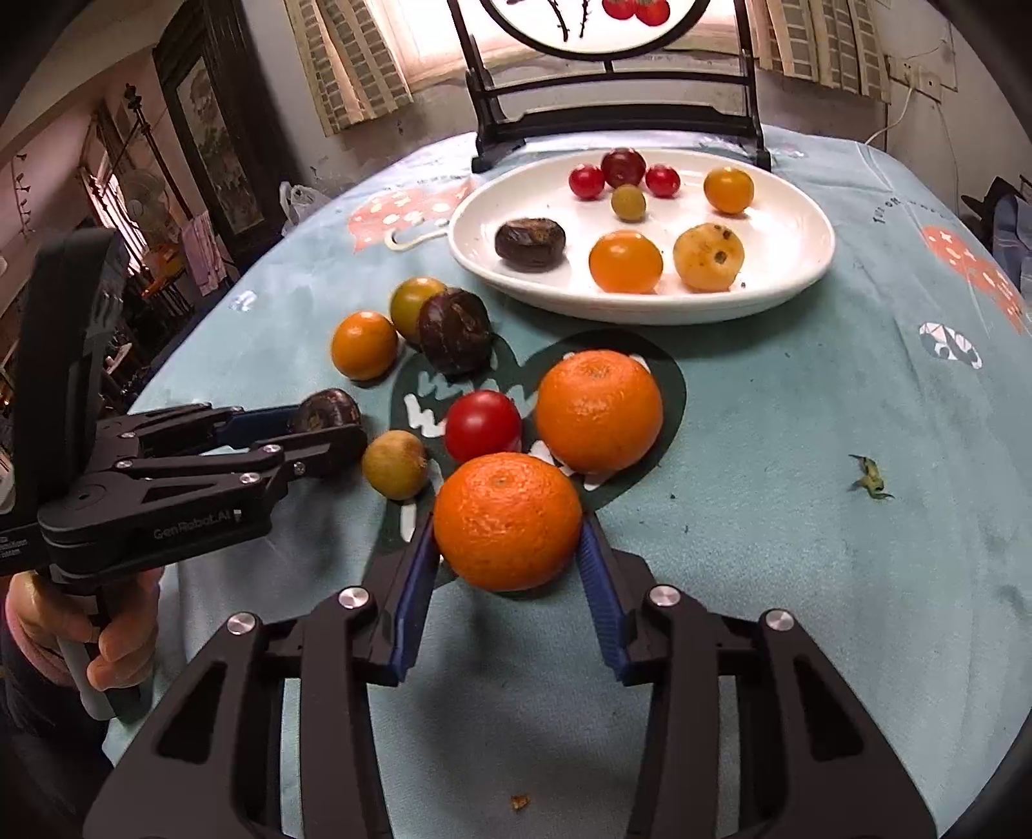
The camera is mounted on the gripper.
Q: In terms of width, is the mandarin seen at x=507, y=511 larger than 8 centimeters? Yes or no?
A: no
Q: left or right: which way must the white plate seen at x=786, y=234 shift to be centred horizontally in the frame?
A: left
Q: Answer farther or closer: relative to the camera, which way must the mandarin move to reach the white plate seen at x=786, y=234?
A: farther
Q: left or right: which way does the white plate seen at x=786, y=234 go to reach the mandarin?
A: left
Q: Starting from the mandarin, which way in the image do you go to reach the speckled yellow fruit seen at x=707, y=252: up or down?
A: up
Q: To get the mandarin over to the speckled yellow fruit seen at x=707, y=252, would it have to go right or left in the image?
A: right
